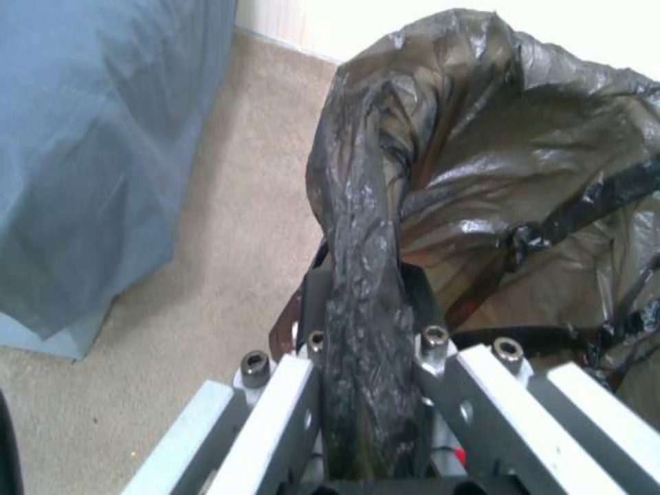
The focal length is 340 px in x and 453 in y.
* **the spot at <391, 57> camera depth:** 0.141 m
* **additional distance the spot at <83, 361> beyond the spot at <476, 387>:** 0.361 m
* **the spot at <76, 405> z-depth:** 0.417 m
